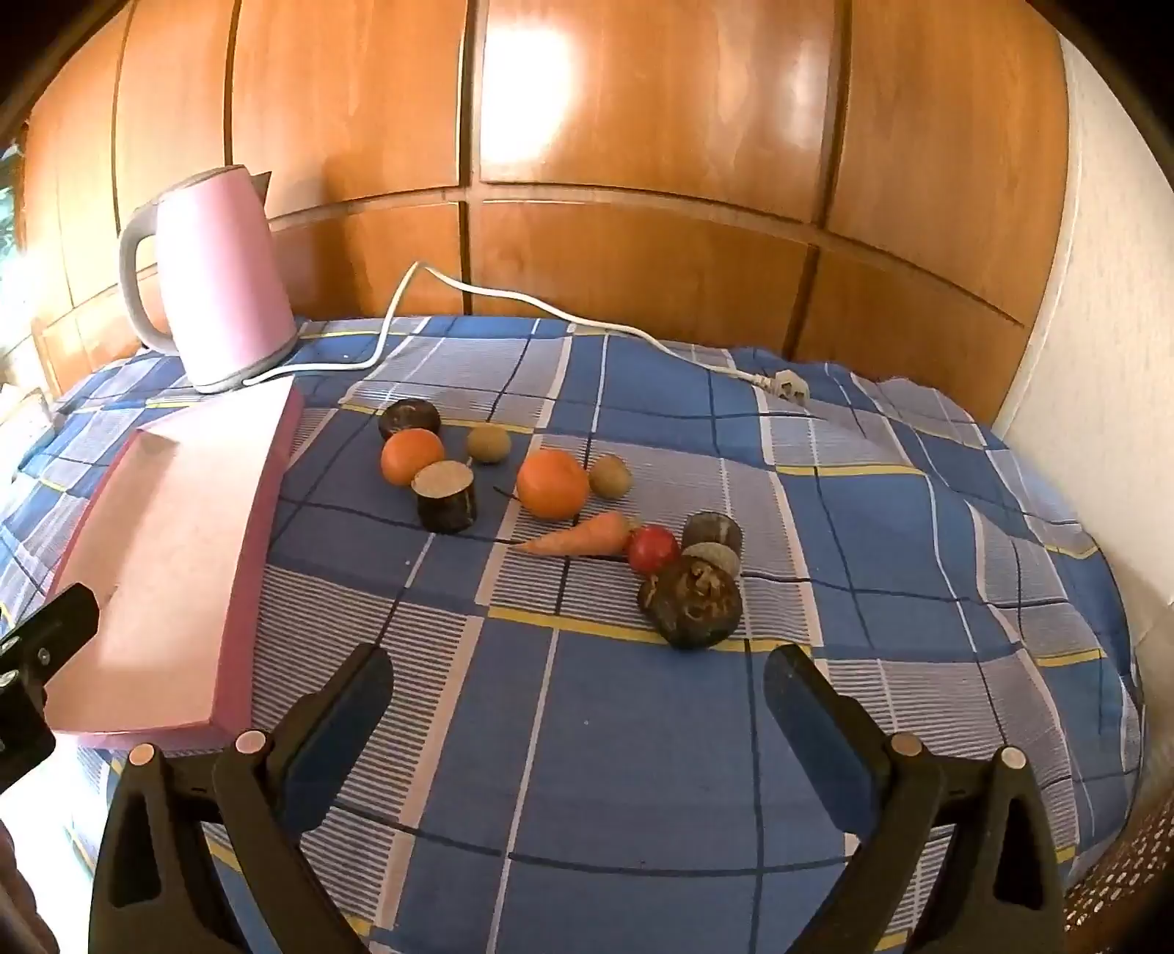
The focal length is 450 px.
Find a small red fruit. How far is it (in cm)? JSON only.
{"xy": [654, 549], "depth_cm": 22.0}
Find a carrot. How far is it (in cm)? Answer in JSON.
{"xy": [584, 536], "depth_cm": 23.1}
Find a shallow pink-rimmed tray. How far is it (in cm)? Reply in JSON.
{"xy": [250, 528], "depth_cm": 18.7}
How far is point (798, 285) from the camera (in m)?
0.41
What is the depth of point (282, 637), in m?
0.18
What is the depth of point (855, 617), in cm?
21.3
